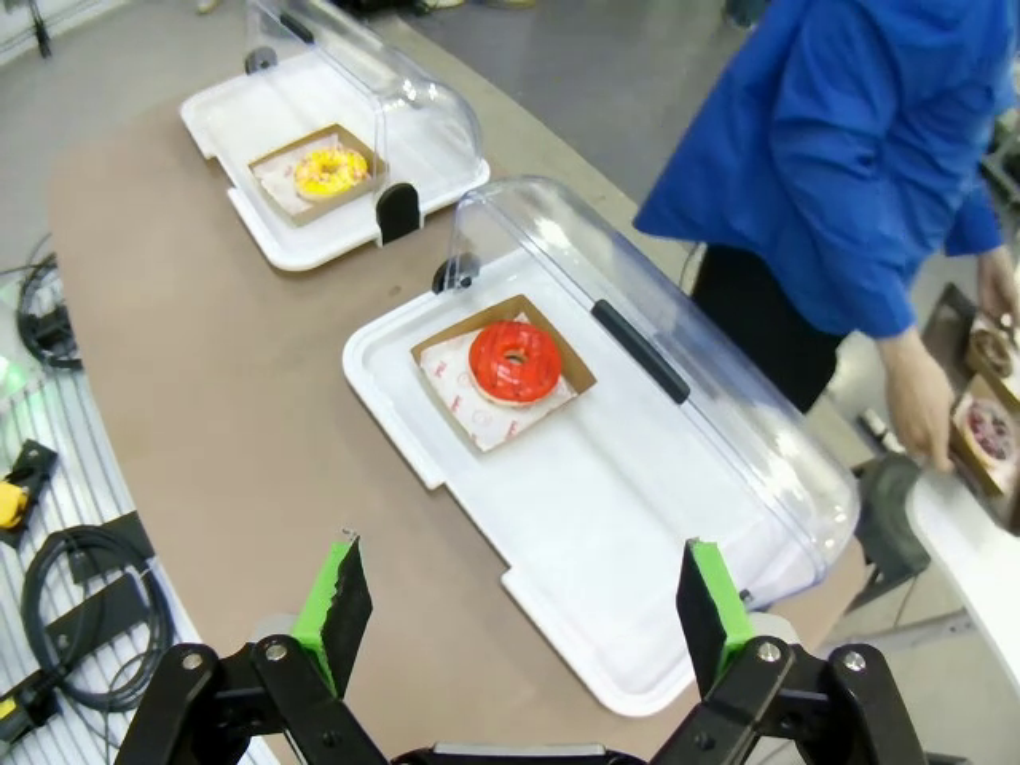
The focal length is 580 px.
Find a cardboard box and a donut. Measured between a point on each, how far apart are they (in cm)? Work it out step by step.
Cardboard box: at (515, 306), depth ~ 60.7 cm
Donut: at (515, 362), depth ~ 56.7 cm
Offset in the image plane ~ 6.2 cm
Depth offset = 60.7 - 56.7 = 4.0 cm
Total distance = sqrt(offset in the image plane**2 + depth offset**2) = sqrt(6.2**2 + 4.0**2) = 7.4 cm
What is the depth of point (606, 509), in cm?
53.4
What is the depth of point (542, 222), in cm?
46.6
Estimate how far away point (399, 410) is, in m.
0.549
